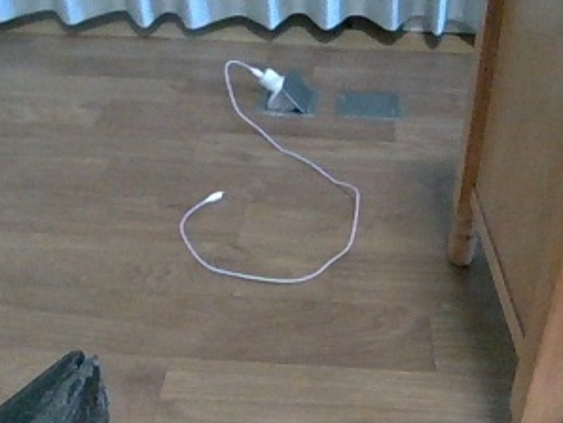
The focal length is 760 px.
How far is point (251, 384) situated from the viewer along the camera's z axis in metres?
0.83

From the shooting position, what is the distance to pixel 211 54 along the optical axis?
1.70 meters

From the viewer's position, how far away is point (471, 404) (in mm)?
795

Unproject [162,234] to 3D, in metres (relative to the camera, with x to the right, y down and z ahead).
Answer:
(-0.169, 0.033, 1.090)

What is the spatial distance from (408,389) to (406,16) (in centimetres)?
117.1

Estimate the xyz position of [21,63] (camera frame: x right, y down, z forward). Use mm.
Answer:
(-553, -315, 1656)

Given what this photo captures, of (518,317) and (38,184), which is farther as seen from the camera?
(38,184)

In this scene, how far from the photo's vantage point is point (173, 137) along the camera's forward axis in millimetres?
1350

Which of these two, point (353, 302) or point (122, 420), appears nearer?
point (122, 420)

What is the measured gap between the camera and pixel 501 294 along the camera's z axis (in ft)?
2.53

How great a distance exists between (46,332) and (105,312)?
73 mm

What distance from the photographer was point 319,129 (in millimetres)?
1368

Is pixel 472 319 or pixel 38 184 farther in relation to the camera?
pixel 38 184

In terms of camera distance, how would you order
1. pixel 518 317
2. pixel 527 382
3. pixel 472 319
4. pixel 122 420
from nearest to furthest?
pixel 527 382 → pixel 518 317 → pixel 122 420 → pixel 472 319

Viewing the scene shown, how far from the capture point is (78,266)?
1.03 m

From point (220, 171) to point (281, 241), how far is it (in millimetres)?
226

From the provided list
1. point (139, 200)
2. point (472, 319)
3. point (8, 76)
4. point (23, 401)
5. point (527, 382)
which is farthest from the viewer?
point (8, 76)

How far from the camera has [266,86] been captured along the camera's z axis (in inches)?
58.67

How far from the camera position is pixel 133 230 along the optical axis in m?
1.10

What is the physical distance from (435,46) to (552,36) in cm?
117.9

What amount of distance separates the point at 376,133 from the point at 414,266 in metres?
0.40

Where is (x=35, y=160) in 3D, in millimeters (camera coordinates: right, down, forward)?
(-406, -84, 1277)

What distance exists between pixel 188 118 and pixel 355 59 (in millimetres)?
445
